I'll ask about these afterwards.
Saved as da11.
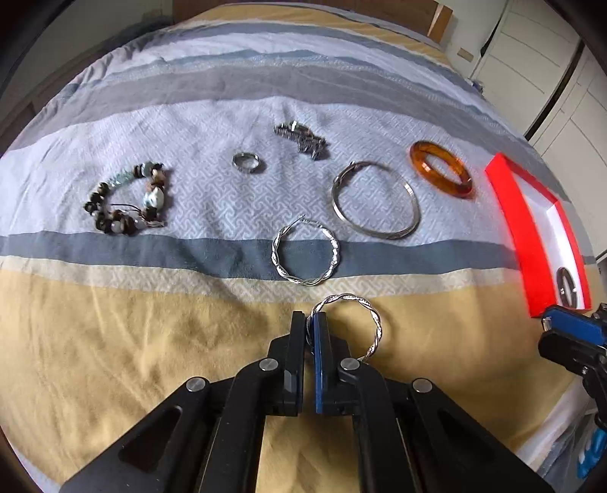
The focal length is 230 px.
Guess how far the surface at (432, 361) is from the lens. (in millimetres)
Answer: 114 mm
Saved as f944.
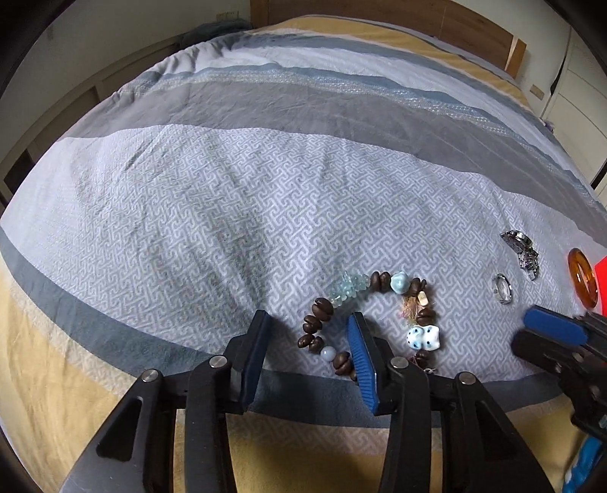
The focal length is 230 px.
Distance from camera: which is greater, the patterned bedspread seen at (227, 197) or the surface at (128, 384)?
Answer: the patterned bedspread seen at (227, 197)
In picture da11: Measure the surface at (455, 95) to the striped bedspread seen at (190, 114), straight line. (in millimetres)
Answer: 640 mm
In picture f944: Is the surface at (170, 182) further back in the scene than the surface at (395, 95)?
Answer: no
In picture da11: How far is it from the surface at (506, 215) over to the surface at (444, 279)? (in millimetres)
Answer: 161 mm
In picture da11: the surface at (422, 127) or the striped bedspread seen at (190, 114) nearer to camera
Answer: the striped bedspread seen at (190, 114)
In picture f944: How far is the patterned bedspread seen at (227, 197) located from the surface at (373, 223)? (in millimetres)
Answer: 91 mm
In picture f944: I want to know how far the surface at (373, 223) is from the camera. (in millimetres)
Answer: 134 mm
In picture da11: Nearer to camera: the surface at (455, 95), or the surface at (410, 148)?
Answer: the surface at (410, 148)
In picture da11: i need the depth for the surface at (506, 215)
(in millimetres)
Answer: 194 mm
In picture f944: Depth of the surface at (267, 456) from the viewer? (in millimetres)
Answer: 70 mm
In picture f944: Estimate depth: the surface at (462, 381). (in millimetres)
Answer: 62 mm
